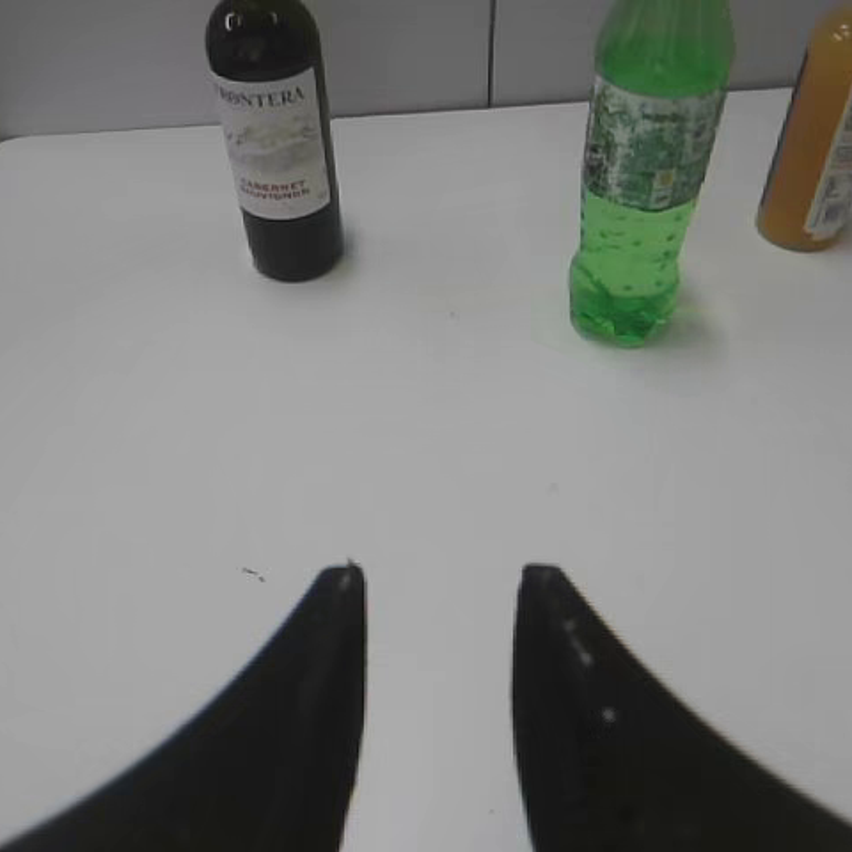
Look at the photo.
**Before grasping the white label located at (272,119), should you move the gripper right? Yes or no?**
No.

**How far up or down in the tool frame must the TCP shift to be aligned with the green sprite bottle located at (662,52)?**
The up/down offset of the green sprite bottle located at (662,52) from the tool axis, in the tool frame, is 8.1 centimetres up.

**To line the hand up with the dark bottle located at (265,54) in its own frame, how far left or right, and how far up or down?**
Aligning the claw with the dark bottle located at (265,54) in the end effector's frame takes 8.6 centimetres left and 8.2 centimetres up.

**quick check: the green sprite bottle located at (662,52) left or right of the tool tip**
The answer is right.

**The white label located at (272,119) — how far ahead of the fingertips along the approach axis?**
Looks like 39.7 centimetres.

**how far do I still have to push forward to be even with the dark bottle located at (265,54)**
The dark bottle located at (265,54) is 38.7 centimetres ahead.

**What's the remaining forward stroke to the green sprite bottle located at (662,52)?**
Estimated 30.7 centimetres.

